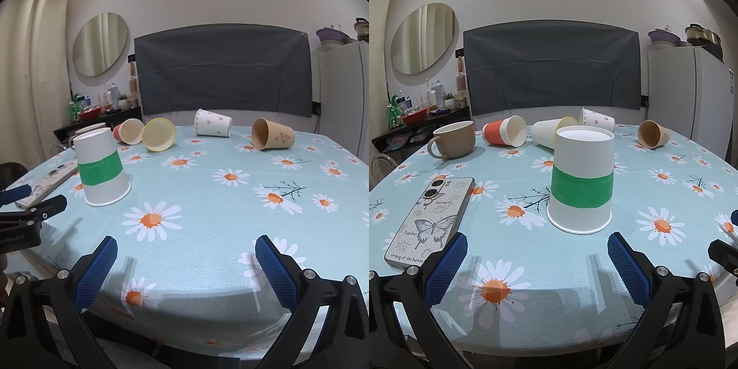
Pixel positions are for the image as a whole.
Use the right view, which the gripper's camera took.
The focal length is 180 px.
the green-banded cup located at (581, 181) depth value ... 14.8 cm
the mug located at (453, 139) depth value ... 31.3 cm
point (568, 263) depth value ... 14.1 cm
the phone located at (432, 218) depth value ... 16.3 cm
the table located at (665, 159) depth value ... 33.9 cm
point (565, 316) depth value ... 9.8 cm
